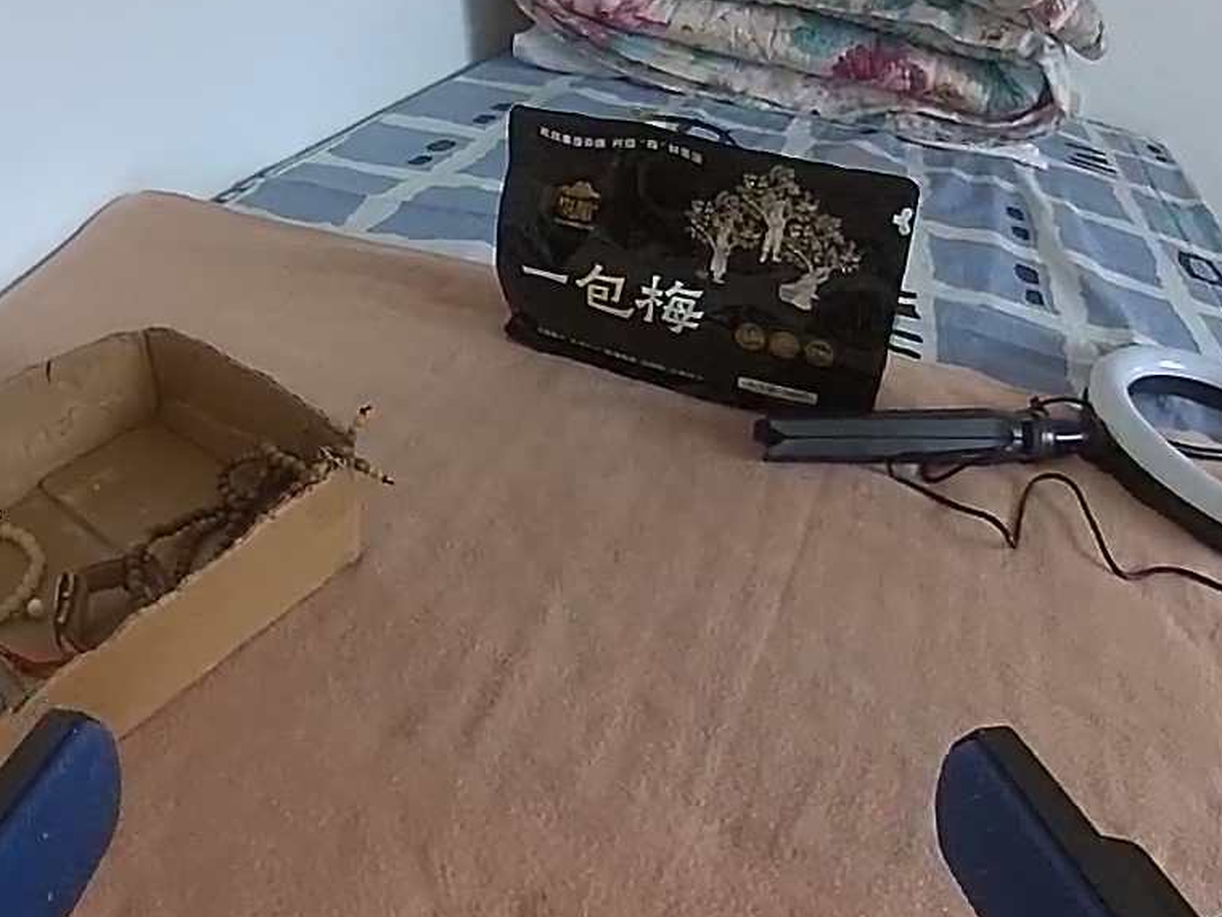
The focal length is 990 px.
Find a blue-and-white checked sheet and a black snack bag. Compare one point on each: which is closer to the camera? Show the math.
Blue-and-white checked sheet: at (1078, 246), depth ≈ 88.2 cm
Black snack bag: at (658, 253), depth ≈ 55.6 cm
Depths: 55.6 < 88.2
Answer: black snack bag
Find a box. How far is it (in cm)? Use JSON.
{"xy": [105, 441], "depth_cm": 50.0}
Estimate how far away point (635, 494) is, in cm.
50.7
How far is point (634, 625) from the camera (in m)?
0.430
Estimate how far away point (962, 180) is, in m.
1.006
